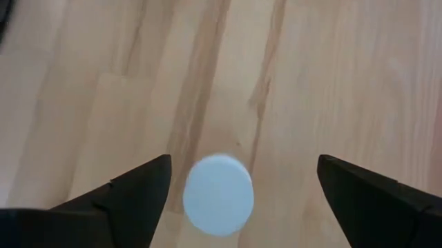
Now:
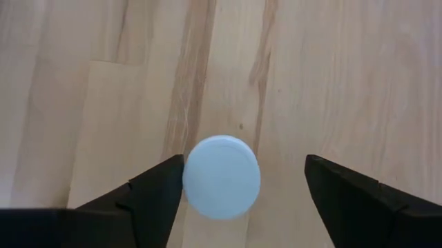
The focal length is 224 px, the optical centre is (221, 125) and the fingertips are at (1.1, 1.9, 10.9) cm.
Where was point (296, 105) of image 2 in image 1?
[291, 127]
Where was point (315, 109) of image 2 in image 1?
[309, 131]
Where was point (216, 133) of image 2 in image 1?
[216, 148]
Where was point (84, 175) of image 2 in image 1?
[84, 179]
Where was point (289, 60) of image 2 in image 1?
[287, 87]
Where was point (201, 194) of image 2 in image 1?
[198, 210]
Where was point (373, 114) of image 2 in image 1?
[362, 138]
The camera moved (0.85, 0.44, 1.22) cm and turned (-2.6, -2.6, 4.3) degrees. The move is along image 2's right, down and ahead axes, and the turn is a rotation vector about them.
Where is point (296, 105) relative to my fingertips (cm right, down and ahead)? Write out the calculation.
Match in image 1: (291, 127)
Lens distortion: small
With the camera's turn undone = (291, 127) rotated by (2.6, 2.6, -4.3) degrees = (302, 111)
Parallax in x = 302 - 296 = 6 px, too small to triangulate
Estimated depth ≈ 17.0 cm
Right of the camera = (x - centre x) · depth / focal length = (296 - 221) · 17.0 / 224 = 5.7 cm
Down from the camera = (y - centre y) · depth / focal length = (105 - 125) · 17.0 / 224 = -1.5 cm
Offset = (right, down, depth) - fingertips = (5.7, -1.5, 17.0) - (1.1, 1.9, 10.9) = (4.6, -3.4, 6.1) cm
If I closed now, would that point be between the fingertips? no
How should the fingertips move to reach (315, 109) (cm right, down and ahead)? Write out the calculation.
Match in image 1: (309, 131)
Lens distortion: small
With the camera's turn undone = (309, 131) rotated by (2.6, 2.6, -4.3) degrees = (321, 114)
Parallax in x = 321 - 315 = 6 px, too small to triangulate
Estimated depth ≈ 16.9 cm
Right of the camera = (x - centre x) · depth / focal length = (315 - 221) · 16.9 / 224 = 7.1 cm
Down from the camera = (y - centre y) · depth / focal length = (109 - 125) · 16.9 / 224 = -1.2 cm
Offset = (right, down, depth) - fingertips = (7.1, -1.2, 16.9) - (1.1, 1.9, 10.9) = (6.0, -3.1, 6.0) cm
If I closed now, would that point be between the fingertips? no
